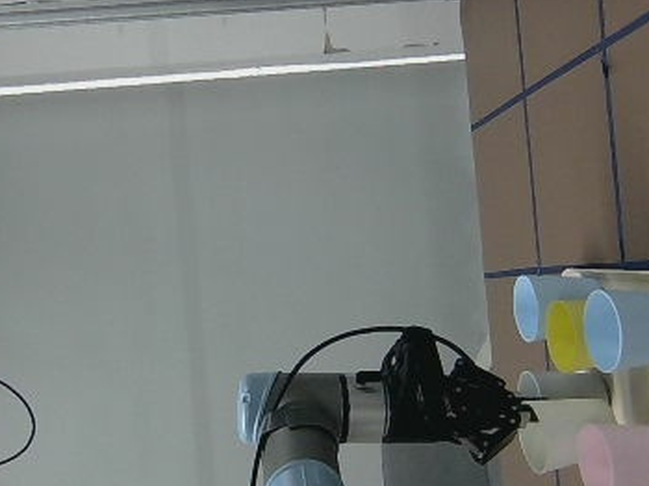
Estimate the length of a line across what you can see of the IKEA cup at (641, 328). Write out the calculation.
Real size ≈ 6.6 cm
Edge pixels: (641, 292), (641, 366)
Size in pixels = 366 - 292 = 74 px
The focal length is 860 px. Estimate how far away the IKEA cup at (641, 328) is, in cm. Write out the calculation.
Depth = focal length * real size / size in pixels = 860 * 6.6 / 74 = 76.7 cm
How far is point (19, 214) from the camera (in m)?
2.598
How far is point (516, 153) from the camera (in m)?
1.203
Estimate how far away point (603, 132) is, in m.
0.941
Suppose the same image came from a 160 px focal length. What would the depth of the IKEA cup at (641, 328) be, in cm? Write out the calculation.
Depth = focal length * real size / size in pixels = 160 * 6.6 / 74 = 14.3 cm
